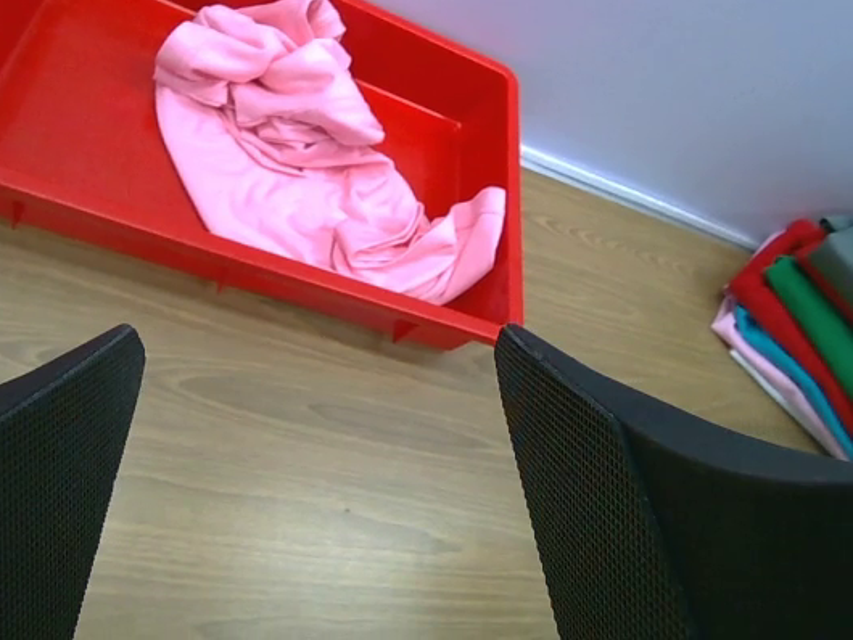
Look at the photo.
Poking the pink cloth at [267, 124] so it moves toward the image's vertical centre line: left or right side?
left
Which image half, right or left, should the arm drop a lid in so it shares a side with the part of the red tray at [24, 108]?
left
